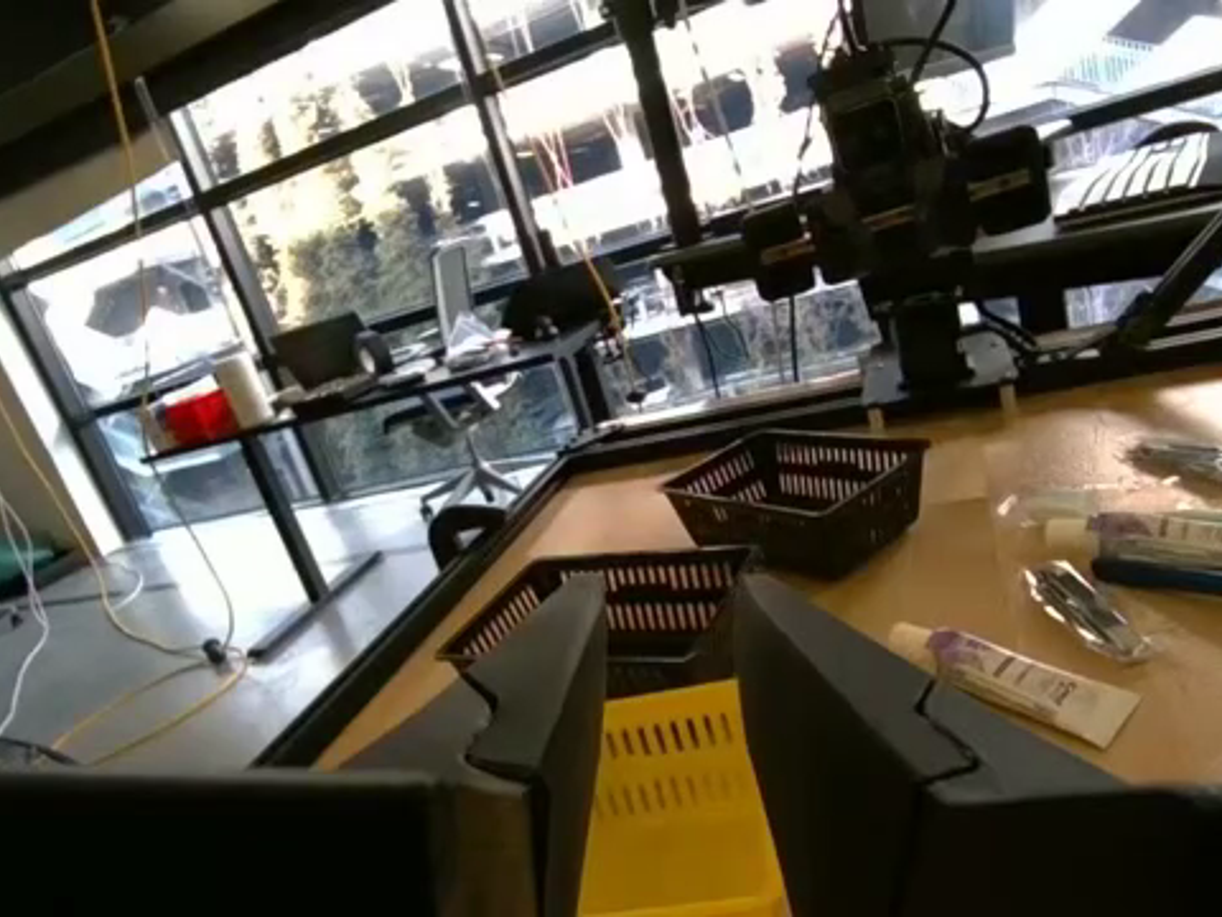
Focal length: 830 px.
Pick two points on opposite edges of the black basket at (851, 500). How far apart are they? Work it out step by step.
True size ≈ 16.8 cm
Opposite edges: (667, 495), (916, 511)
Size in pixels = √((916 - 667)² + (511 - 495)²) = 250 px
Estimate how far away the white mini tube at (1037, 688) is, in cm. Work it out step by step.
True size ≈ 10.6 cm
Opposite edges: (892, 629), (1123, 723)
Size in pixels = √((1123 - 892)² + (723 - 629)²) = 249 px
Depth = focal length × true size / size in pixels = 830 × 10.6 / 249 = 35.3 cm
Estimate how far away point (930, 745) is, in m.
0.063
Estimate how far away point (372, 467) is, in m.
3.792
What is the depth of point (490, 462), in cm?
351.6
